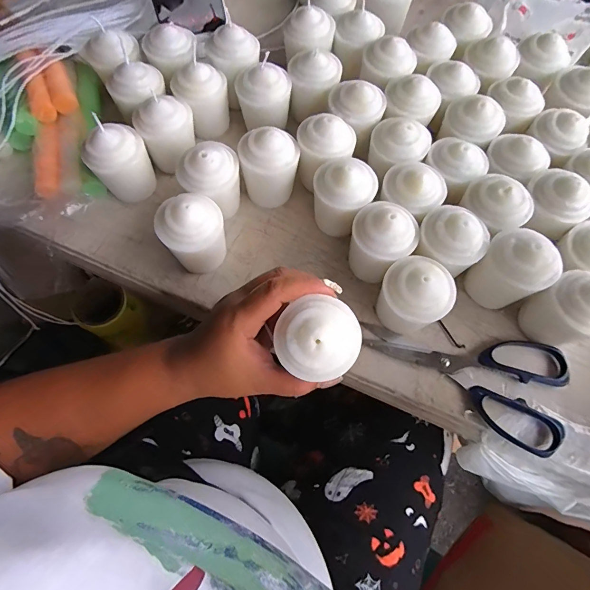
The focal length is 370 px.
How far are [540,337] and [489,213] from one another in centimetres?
12.3

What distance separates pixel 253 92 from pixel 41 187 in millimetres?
240

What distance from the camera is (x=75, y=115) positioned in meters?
0.41

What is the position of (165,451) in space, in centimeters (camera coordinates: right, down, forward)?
(-14.4, 17.4, 41.5)

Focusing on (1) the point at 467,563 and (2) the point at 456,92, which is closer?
(2) the point at 456,92

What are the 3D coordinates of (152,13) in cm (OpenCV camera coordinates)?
(-16.6, -32.9, 43.5)

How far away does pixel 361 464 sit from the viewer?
43.2 centimetres

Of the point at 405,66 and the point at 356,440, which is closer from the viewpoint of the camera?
the point at 405,66

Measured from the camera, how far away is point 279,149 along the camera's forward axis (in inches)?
13.61

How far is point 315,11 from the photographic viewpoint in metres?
0.40

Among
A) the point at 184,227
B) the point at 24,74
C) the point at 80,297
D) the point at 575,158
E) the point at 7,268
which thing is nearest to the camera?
the point at 184,227

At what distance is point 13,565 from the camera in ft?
0.54

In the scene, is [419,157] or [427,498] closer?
[419,157]

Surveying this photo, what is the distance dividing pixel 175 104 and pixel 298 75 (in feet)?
0.43

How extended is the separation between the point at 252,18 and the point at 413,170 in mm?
379

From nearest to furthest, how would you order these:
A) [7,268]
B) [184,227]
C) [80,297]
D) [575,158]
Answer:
[184,227]
[575,158]
[7,268]
[80,297]

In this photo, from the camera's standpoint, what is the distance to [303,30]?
1.338ft

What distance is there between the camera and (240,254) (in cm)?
37.6

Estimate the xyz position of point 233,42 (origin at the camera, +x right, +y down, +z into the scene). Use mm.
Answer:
(-64, -263, 389)

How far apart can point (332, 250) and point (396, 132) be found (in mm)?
127

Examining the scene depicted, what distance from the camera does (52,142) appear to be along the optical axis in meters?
0.40

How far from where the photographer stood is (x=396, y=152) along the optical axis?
35.8 cm

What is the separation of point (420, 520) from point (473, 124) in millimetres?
421
